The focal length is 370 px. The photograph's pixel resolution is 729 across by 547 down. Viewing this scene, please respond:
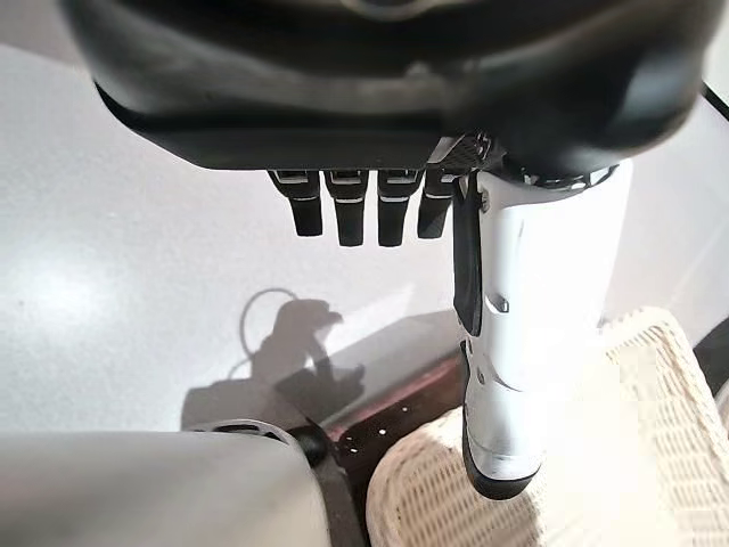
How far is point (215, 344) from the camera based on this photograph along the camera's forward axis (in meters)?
0.523

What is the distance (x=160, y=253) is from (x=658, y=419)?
0.619 metres

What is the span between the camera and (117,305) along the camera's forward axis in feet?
1.649

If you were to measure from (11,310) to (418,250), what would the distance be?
0.578 metres

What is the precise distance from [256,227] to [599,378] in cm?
49.3

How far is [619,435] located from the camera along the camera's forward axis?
1.073 ft

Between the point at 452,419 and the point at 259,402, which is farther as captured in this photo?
the point at 259,402

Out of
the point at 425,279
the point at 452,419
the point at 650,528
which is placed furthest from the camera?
the point at 425,279

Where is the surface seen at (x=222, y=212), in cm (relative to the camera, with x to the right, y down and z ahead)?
(-23.8, -8.6, 57.7)

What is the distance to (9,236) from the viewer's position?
1.614 ft

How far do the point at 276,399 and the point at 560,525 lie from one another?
37.5 centimetres

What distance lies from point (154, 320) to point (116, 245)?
0.401 ft

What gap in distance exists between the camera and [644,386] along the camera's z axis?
32.7 cm

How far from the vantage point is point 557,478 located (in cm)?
29.2

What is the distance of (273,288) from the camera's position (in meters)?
0.567

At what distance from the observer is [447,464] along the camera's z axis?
10.14 inches

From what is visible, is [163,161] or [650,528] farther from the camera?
[163,161]

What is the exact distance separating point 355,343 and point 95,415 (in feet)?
1.144

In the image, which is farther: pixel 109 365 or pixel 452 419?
pixel 109 365

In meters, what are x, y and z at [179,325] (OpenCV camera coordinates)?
(-0.274, 0.081, 0.517)

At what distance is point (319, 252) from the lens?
1.979 feet

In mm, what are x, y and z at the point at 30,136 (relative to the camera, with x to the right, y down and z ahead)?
(-502, -191, 534)

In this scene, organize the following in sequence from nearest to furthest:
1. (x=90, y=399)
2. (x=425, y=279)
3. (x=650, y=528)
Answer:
1. (x=650, y=528)
2. (x=90, y=399)
3. (x=425, y=279)
